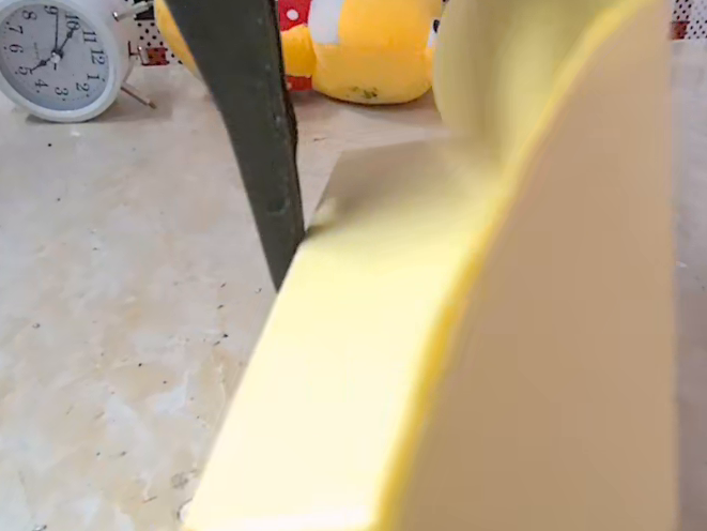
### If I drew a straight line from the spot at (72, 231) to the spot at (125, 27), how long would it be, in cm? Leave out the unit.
16.4

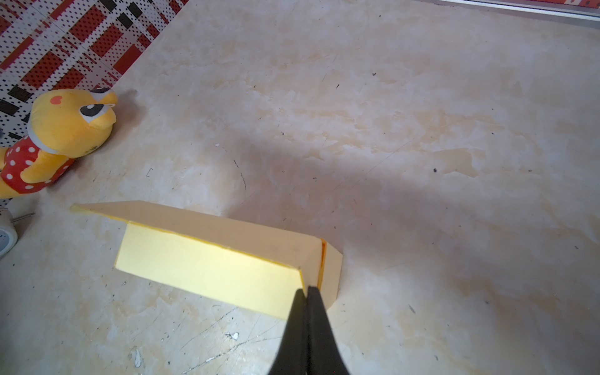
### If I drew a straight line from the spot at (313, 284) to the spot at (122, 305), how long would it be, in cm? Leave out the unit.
28.6

